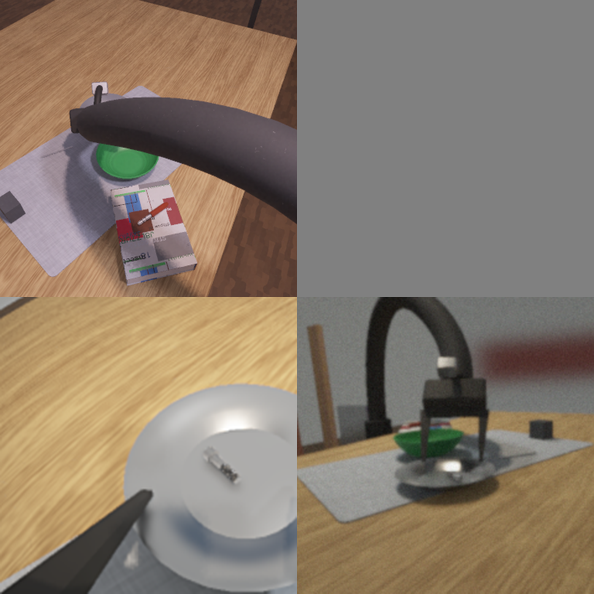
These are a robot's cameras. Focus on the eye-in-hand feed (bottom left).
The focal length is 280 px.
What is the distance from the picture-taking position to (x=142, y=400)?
23.6cm

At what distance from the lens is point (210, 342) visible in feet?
0.893

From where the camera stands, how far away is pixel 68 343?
338 millimetres

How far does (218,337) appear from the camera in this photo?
0.276 meters

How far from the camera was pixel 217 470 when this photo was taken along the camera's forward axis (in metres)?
0.169

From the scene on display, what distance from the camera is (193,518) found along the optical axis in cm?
15.4

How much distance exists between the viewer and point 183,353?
0.880 ft

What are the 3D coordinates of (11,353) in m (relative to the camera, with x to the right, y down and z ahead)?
(-0.211, -0.122, 0.368)

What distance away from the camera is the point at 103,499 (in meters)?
0.185

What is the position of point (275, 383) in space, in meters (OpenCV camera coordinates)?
(0.107, -0.053, 0.214)

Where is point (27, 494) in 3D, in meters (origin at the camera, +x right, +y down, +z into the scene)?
(-0.096, 0.038, 0.203)

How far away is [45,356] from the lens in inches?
13.05
